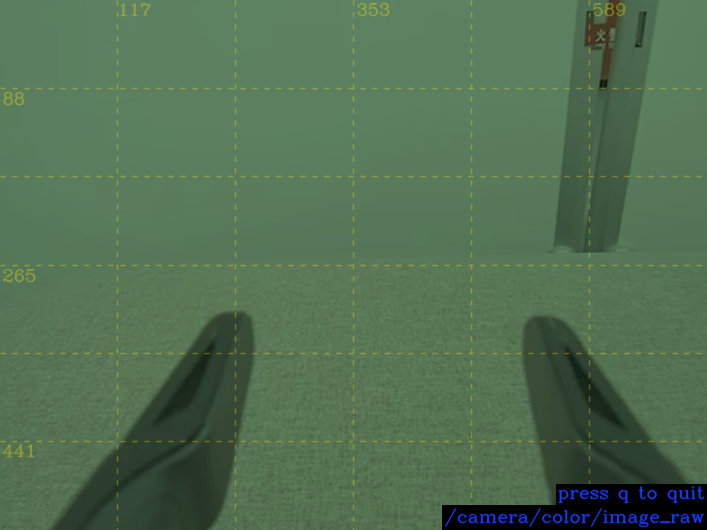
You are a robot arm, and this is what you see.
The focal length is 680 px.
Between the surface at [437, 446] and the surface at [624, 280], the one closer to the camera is the surface at [437, 446].
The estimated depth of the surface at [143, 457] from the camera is 7.6 cm.
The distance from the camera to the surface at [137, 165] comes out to 79.2 cm.
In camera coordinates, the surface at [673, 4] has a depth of 68.8 cm.
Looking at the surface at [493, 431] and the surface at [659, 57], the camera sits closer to the surface at [493, 431].
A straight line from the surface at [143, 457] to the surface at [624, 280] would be 42.2 cm long.
